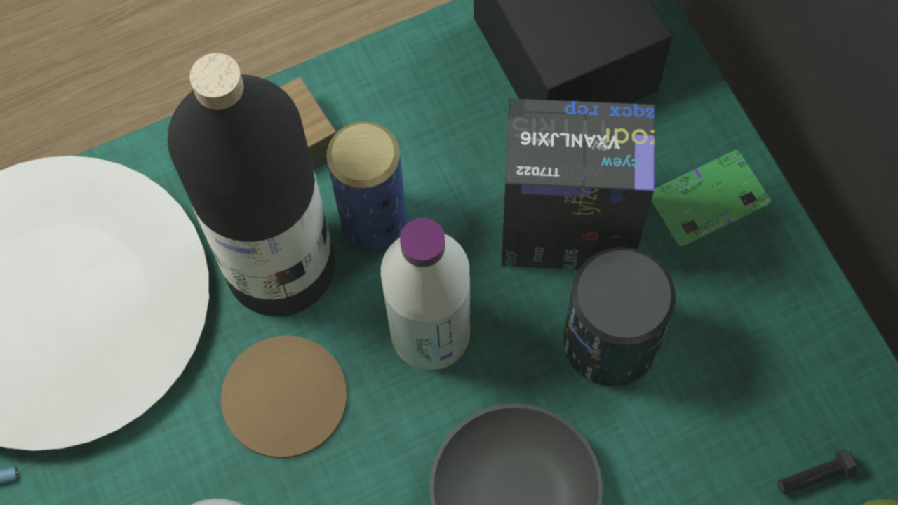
Could you tell me the width of the can at 618,315? A rough figure will do. Don't use digits.
seventy millimetres
From the camera, how far is the box at 575,180? A rough figure will do. Don't use digits.
nine hundred ninety-nine millimetres
